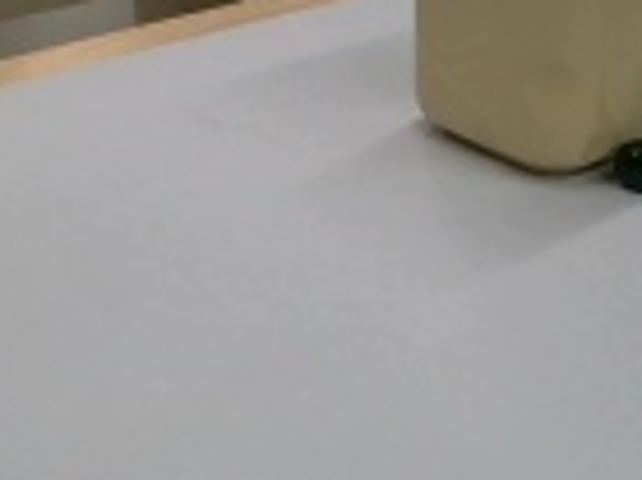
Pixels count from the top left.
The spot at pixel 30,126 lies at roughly 40.1 centimetres from the camera.
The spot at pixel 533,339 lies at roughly 27.2 centimetres from the camera.
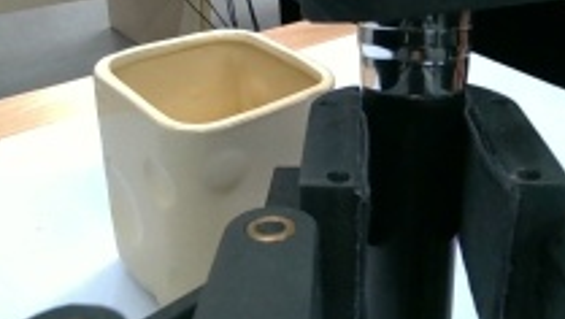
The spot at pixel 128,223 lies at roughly 27.2 centimetres from the camera.
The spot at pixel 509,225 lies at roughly 7.3 centimetres from the camera.
